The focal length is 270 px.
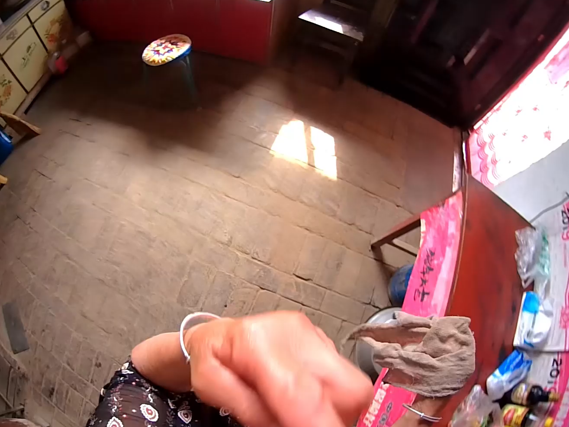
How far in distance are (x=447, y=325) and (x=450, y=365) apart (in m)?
0.059

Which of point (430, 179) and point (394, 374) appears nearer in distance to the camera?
point (394, 374)

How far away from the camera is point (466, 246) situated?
625 millimetres

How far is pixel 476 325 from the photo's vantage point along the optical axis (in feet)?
1.776

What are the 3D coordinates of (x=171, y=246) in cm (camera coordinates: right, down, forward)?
(-58.4, 16.8, 128.8)

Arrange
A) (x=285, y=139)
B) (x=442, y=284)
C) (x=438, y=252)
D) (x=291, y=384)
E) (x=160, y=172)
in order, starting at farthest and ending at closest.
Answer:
(x=285, y=139), (x=160, y=172), (x=438, y=252), (x=442, y=284), (x=291, y=384)

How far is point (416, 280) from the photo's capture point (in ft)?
2.519

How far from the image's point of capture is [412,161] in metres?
1.703

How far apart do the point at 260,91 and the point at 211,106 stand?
1.168 ft

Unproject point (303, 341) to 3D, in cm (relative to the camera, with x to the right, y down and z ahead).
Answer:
(1.0, 5.8, 11.3)

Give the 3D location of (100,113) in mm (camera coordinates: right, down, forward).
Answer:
(-1271, -728, 1450)

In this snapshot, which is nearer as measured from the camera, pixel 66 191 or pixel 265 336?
pixel 265 336

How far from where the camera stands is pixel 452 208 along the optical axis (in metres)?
0.757

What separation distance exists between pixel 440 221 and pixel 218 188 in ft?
3.616

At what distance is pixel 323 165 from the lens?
1568 millimetres

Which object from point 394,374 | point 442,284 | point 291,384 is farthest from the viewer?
point 442,284

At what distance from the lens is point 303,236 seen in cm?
140.2

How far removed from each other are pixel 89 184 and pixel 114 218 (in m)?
0.349

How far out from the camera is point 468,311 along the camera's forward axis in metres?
0.554

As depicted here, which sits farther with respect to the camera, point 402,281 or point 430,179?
point 430,179

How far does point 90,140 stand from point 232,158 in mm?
1026

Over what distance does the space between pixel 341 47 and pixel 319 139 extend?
0.734 metres

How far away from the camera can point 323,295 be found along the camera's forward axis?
4.265 feet
